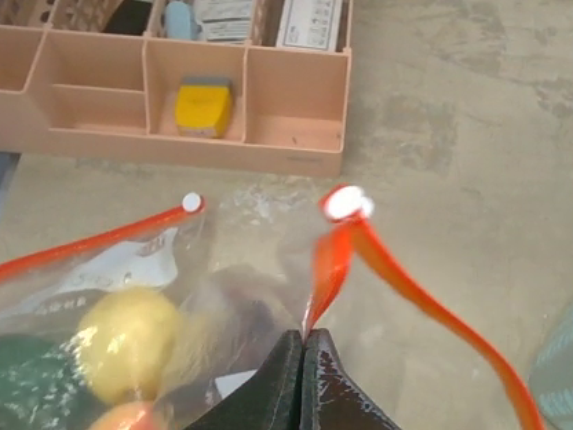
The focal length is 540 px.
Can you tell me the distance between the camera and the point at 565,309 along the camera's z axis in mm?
420

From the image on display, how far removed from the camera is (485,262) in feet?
1.448

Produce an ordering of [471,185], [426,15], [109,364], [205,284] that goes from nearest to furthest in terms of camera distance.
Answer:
[109,364] < [205,284] < [471,185] < [426,15]

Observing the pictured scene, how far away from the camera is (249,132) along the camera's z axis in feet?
1.543

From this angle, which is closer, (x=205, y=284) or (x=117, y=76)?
(x=205, y=284)

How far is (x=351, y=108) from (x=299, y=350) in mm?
420

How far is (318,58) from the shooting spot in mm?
436

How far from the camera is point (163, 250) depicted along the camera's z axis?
43.2cm

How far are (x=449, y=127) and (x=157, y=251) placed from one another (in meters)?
0.288

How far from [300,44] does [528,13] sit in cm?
26.1

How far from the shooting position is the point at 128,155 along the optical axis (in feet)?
1.606

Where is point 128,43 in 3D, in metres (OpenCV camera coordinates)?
(-0.124, -0.135, 0.445)

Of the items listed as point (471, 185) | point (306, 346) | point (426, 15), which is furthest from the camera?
point (426, 15)

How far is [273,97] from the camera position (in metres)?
0.486

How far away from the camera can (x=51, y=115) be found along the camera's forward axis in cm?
46.4

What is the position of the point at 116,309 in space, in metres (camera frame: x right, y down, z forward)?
(-0.119, 0.067, 0.385)

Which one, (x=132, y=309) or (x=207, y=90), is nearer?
(x=132, y=309)

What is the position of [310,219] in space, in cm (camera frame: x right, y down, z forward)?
(2.1, 0.5, 46.6)

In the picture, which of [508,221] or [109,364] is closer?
[109,364]

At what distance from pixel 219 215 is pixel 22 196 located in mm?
173

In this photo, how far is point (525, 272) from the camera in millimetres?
436

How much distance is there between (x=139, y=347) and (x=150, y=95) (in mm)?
207

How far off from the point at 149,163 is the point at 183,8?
5.34 inches
